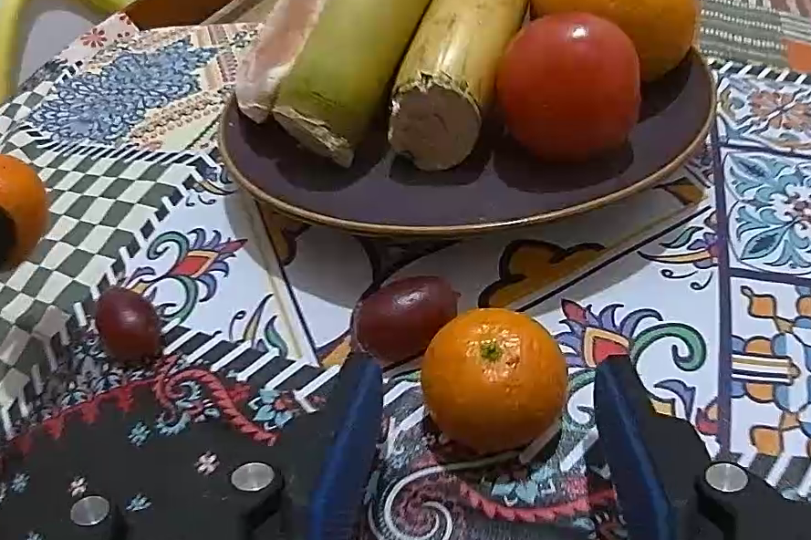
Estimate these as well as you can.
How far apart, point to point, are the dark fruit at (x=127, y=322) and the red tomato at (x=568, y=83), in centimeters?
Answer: 15.1 cm
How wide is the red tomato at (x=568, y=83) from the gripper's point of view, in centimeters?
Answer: 4.4 cm
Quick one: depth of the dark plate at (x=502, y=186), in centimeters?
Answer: 18.0 cm
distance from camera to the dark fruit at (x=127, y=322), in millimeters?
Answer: 144 mm
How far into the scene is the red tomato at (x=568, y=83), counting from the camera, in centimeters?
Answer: 16.1 cm
